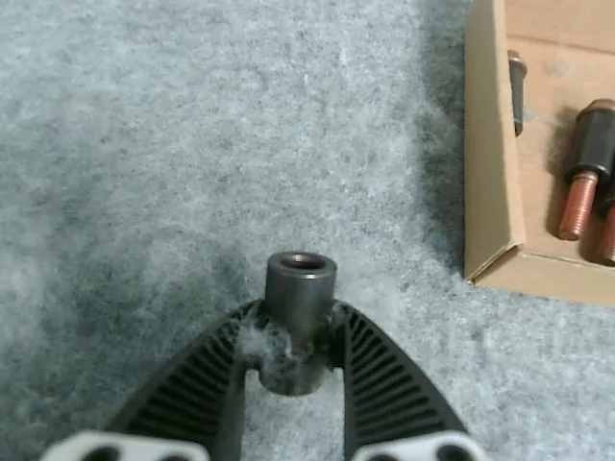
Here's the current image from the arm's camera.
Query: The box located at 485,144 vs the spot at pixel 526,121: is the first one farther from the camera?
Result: No
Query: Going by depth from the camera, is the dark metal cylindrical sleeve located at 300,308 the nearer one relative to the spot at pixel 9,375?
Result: Yes
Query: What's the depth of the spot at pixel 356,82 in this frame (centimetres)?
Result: Depth: 22.2 centimetres.
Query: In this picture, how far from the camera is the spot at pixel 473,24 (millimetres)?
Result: About 226 millimetres.
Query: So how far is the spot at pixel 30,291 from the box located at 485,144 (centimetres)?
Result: They're about 18.5 centimetres apart.
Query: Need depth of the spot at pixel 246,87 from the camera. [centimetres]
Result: Depth: 21.2 centimetres.
